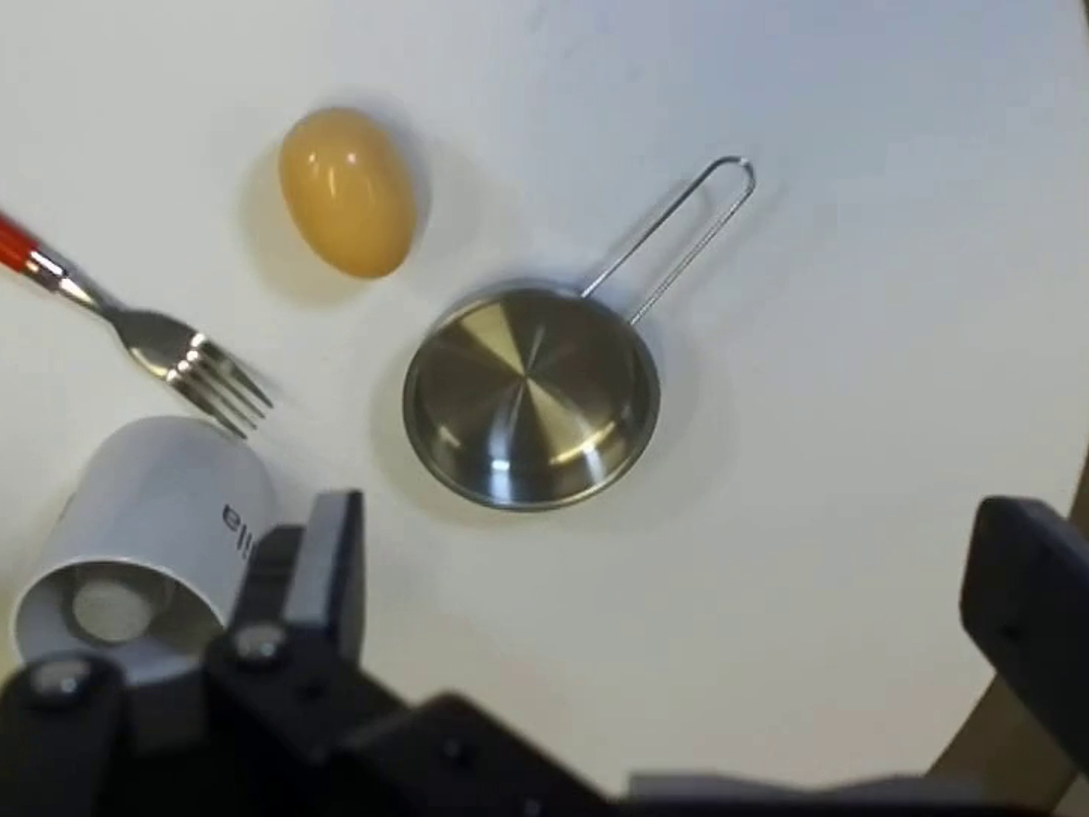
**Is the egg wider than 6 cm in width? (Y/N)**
N

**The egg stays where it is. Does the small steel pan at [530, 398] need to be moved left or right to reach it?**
left

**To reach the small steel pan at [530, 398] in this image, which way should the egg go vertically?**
down

